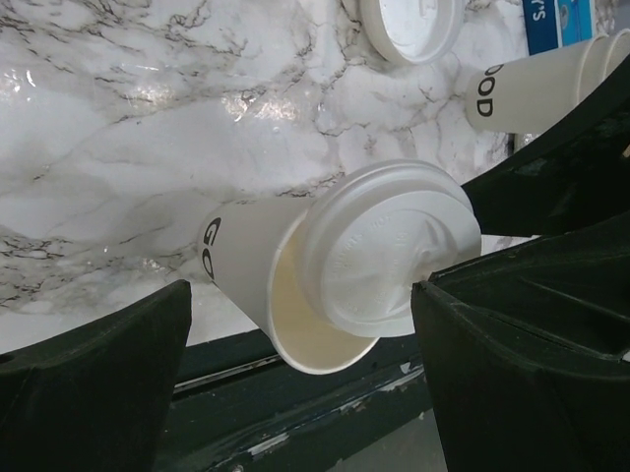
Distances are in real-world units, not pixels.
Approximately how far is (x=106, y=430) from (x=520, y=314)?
155mm

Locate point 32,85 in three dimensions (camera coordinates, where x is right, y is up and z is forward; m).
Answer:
(-0.138, 0.076, 0.185)

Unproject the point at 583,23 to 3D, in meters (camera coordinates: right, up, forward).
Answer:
(0.333, 0.273, 0.479)

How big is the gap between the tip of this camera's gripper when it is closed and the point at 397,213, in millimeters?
49

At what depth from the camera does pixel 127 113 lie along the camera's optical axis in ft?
0.697

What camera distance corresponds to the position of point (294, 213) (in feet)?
0.549

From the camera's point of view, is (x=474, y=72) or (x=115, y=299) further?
(x=474, y=72)

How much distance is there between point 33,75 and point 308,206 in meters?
0.150

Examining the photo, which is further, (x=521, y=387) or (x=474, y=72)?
(x=474, y=72)

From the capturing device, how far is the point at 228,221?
0.219 metres

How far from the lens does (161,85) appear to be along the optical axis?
0.725ft

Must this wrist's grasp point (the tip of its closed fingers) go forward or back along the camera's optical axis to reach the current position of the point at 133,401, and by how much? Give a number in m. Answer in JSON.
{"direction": "back", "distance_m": 0.048}

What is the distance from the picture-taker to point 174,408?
263mm

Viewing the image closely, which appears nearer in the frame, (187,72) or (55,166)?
(55,166)

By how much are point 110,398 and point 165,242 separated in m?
0.159

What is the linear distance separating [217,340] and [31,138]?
0.165 meters

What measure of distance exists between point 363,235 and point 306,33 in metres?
0.190

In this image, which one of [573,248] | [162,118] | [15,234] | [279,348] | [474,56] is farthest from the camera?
[474,56]

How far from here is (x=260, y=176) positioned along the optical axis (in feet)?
0.888

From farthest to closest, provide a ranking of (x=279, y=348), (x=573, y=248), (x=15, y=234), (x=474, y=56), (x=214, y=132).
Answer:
(x=474, y=56)
(x=214, y=132)
(x=15, y=234)
(x=279, y=348)
(x=573, y=248)

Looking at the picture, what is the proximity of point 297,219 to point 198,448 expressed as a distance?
21.3 centimetres

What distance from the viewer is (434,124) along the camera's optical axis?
1.243 ft

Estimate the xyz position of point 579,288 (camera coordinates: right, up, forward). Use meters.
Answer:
(0.101, -0.019, 0.148)

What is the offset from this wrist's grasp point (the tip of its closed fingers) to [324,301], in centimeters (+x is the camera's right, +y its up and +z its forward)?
(0.9, -0.7, 1.4)

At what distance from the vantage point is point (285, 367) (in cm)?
31.9

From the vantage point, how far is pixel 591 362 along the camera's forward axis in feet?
0.233

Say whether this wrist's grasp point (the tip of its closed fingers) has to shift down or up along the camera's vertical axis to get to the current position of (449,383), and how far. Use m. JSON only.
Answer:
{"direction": "down", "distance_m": 0.022}
